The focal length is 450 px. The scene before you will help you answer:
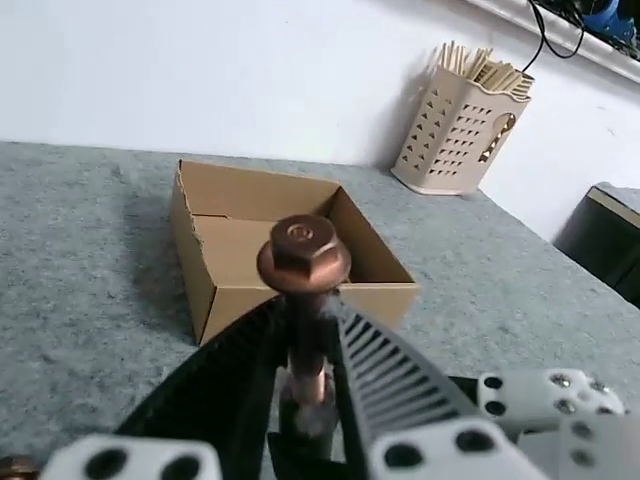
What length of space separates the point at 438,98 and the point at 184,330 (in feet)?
1.586

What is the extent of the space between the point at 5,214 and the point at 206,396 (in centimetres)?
30.8

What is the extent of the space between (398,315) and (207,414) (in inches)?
10.38

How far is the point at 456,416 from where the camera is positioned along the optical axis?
8.1 centimetres

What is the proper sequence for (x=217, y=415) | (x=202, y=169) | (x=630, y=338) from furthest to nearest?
(x=630, y=338) > (x=202, y=169) > (x=217, y=415)

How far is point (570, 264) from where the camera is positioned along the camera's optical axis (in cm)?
61.0

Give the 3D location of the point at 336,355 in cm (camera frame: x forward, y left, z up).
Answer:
(10.6, -0.4, -2.7)

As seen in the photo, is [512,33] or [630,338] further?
[512,33]

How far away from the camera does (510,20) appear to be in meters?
0.639

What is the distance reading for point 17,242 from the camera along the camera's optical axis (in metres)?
0.304

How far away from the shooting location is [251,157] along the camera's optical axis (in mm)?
555

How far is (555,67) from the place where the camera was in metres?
0.748

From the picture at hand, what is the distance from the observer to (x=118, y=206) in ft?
1.232

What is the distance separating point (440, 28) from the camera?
594 millimetres

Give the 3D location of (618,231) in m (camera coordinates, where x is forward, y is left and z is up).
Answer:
(1.151, -0.761, 0.023)

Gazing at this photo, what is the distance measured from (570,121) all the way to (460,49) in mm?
365

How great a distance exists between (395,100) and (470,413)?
0.595 metres

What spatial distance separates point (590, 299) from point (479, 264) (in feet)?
0.487

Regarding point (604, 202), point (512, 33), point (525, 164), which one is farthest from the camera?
point (604, 202)

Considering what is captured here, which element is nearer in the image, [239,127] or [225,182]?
[225,182]

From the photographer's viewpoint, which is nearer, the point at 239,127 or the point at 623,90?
the point at 239,127

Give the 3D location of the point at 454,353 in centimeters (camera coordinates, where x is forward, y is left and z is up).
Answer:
(36.2, -10.8, -9.1)

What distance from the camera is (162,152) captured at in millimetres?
482
